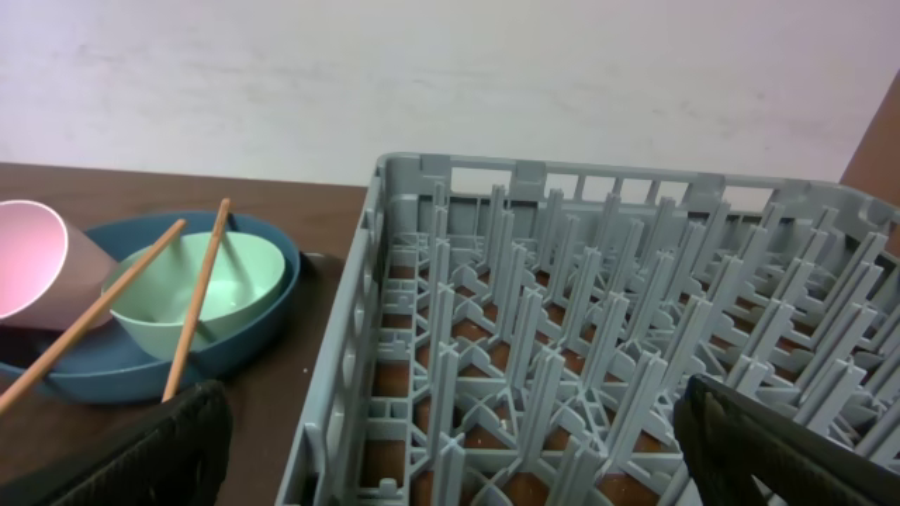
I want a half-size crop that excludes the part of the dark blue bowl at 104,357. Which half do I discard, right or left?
left
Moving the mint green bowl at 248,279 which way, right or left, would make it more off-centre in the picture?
left
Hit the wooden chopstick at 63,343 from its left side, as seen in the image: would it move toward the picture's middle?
yes
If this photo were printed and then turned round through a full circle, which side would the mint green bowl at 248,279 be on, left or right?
left
